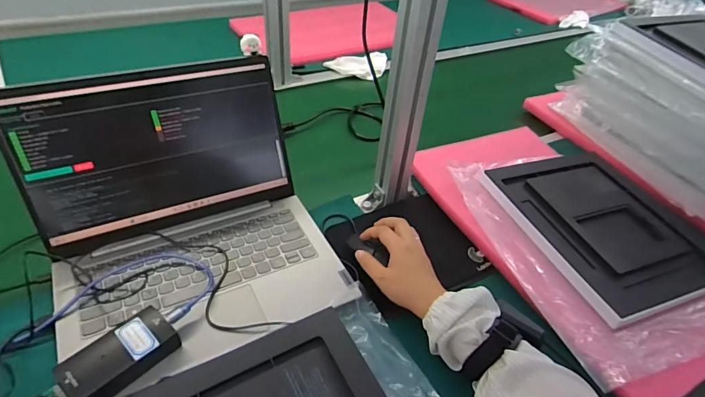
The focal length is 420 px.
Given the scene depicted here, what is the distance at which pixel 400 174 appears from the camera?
0.644m

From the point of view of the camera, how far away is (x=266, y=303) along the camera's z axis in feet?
1.673

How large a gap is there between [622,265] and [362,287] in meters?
0.349

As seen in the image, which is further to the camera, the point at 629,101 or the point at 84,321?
the point at 629,101

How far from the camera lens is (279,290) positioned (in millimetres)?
525

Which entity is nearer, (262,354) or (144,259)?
(262,354)

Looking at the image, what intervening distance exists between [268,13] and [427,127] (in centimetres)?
54.7

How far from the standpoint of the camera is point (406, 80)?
1.773ft

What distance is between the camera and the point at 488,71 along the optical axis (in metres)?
1.067

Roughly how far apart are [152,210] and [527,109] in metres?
0.785

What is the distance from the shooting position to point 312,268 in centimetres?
55.9

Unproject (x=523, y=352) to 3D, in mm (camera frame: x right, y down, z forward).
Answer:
(176, 159, 423)

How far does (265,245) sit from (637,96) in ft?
2.242

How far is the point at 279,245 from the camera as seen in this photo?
0.588 m

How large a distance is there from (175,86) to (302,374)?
39.0 cm

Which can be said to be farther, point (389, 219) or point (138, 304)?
point (389, 219)

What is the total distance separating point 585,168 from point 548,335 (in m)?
0.350

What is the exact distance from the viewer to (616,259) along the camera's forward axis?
561 mm

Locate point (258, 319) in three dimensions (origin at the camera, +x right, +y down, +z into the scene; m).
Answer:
(-0.109, 0.142, 0.492)

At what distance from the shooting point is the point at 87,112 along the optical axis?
52.1 cm

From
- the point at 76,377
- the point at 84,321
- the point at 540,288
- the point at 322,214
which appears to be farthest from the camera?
the point at 322,214

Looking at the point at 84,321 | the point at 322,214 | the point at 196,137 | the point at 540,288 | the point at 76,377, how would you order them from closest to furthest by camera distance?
the point at 76,377 < the point at 84,321 < the point at 540,288 < the point at 196,137 < the point at 322,214

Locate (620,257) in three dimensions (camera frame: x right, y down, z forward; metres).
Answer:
(0.369, 0.081, 0.565)
